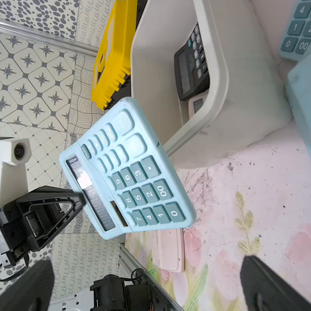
Test item: indicate whether the calculator located at 126,169 is located left or right of the gripper. Left, that's it.
Looking down the gripper's axis, how far ahead of the tips is the calculator located at 126,169? 10 cm or so.
